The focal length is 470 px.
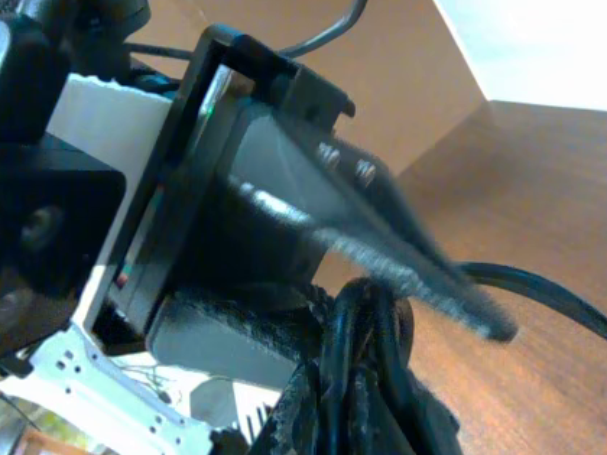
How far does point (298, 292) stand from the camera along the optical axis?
166mm

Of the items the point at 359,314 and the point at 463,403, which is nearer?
the point at 359,314

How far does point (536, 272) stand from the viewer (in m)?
0.602

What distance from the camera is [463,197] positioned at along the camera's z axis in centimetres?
84.7

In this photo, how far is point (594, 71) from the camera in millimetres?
722

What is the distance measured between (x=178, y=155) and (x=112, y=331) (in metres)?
0.060

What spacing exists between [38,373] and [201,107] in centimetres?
37.6

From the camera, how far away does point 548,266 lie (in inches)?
23.55

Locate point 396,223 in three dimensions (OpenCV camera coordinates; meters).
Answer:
(0.028, -0.001, 0.139)

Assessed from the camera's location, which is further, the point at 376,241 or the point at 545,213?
the point at 545,213

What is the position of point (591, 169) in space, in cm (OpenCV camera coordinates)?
(44.0, -8.8, 67.9)

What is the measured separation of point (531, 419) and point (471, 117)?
0.763 meters

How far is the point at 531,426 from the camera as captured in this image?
18.12 inches

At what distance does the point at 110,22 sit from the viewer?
0.164 metres

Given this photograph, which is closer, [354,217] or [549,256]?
[354,217]

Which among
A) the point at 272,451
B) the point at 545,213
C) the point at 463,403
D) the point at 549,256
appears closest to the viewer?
the point at 272,451

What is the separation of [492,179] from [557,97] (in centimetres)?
21.6

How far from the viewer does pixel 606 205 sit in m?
0.608

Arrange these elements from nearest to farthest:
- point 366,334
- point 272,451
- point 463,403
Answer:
point 272,451 → point 366,334 → point 463,403

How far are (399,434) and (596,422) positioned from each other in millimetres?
472

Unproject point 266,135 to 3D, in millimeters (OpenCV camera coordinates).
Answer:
(-9, -22, 115)

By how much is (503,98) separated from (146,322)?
106.2 centimetres

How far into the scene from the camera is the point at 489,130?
0.968 metres
